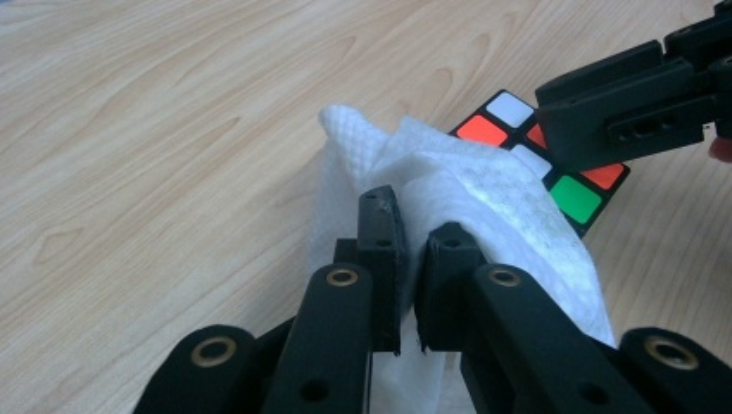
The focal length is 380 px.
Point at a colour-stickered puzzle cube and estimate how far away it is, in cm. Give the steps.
Pixel: (501, 125)
Edge pixels: (482, 105), (606, 204)
Span in pixels = √((606 − 482)² + (204 − 105)²) = 159 px
Real span ≈ 5.5 cm
Distance = focal length × real span ÷ span in pixels = 380 × 5.5 ÷ 159 = 13.1 cm
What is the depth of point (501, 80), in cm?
23.4
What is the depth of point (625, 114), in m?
0.11
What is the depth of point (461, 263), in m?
0.07
